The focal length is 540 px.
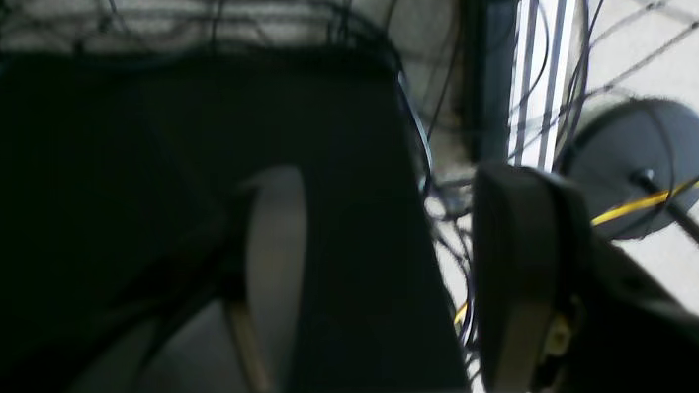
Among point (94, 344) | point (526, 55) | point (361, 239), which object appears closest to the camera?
point (94, 344)

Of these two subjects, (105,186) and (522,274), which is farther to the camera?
(105,186)

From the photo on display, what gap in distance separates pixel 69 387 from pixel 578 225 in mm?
74

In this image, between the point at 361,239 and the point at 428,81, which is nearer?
the point at 361,239

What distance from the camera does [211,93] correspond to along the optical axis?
0.54 meters

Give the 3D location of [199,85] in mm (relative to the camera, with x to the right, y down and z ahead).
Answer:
(-145, -108, 555)

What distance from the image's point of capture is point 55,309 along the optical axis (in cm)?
29.7

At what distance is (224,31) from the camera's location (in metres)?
0.64

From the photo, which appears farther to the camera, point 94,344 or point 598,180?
point 598,180

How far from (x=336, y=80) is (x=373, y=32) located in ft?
0.34

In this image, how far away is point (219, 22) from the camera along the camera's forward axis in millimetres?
631

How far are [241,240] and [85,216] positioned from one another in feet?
1.04

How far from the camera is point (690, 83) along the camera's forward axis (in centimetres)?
68.6

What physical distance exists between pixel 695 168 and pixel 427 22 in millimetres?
456

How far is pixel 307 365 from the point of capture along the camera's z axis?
24.7 cm

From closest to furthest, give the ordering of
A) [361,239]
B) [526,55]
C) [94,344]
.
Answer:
[94,344] → [361,239] → [526,55]

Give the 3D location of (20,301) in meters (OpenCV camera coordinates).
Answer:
(-0.177, 0.058, 0.305)

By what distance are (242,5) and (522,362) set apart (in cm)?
60.1

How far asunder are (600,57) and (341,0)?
0.34m

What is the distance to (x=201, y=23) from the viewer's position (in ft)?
2.07

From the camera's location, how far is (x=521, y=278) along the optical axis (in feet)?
0.27

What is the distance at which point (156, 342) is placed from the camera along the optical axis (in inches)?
2.97

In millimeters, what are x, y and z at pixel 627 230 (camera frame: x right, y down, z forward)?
(418, 51, 767)
